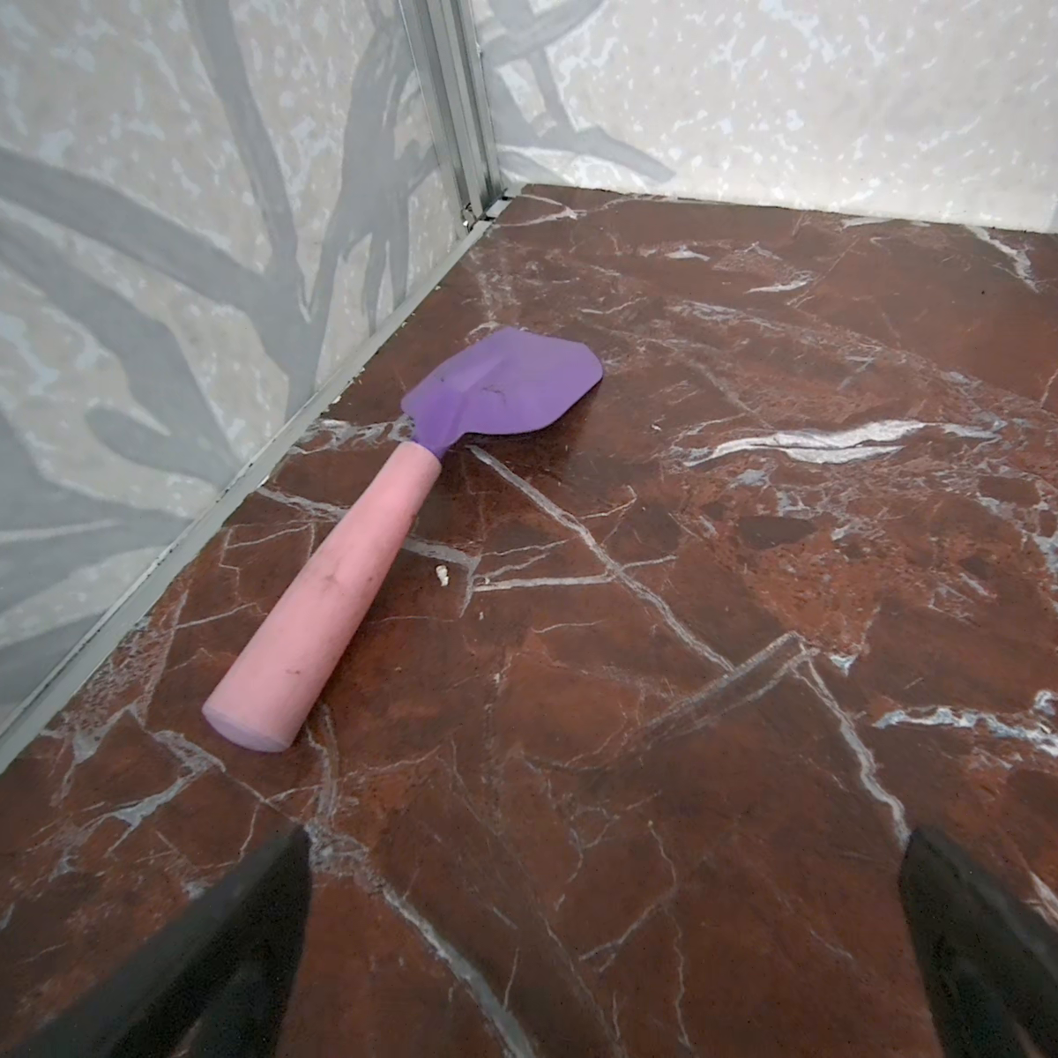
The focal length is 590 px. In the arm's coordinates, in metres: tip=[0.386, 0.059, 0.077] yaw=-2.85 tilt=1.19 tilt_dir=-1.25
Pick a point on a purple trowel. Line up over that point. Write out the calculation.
Purple trowel: at (502, 384)
Where the gripper would land: (619, 947)
Error right in the image: about -0.042 m
Error up in the image: about 0.180 m
Image right, in the arm's axes = (cos(yaw), sin(yaw)) = (cos(-2.85), sin(-2.85)) = (-0.958, -0.287)
Image up, in the arm's axes = (-sin(yaw), cos(yaw)) = (0.287, -0.958)
Move = error right * image right + error up * image up = -0.042 * (-0.958, -0.287) + 0.180 * (0.287, -0.958) = (0.092, -0.160) m
Target = tip + move = (0.386, 0.059) + (0.092, -0.160) = (0.478, -0.101) m
Distance to move = sqrt(0.092^2 + (-0.160)^2) = 0.185 m
Lined up to begin with (within 0.02 m)? 0.185 >= 0.02, so no
